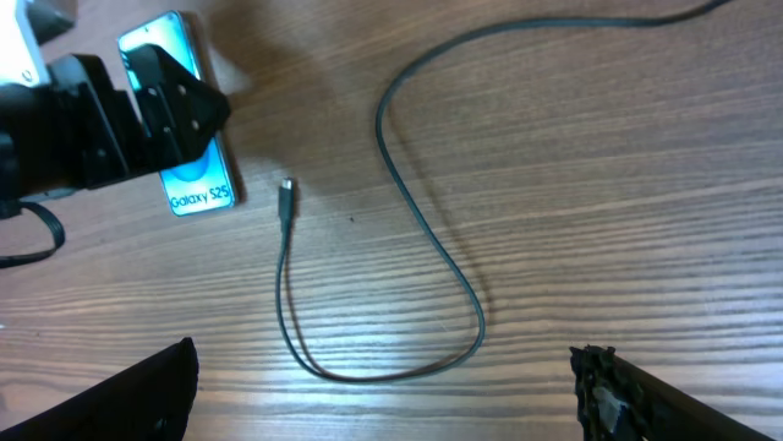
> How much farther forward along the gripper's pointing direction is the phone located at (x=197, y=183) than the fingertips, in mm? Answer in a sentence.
Along the gripper's pointing direction, the phone located at (x=197, y=183) lies ahead of the fingertips by 220 mm.
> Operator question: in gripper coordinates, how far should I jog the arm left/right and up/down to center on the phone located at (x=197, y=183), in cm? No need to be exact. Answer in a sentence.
To center the phone located at (x=197, y=183) on the tool axis, the gripper moves 15 cm to the left and 3 cm down.
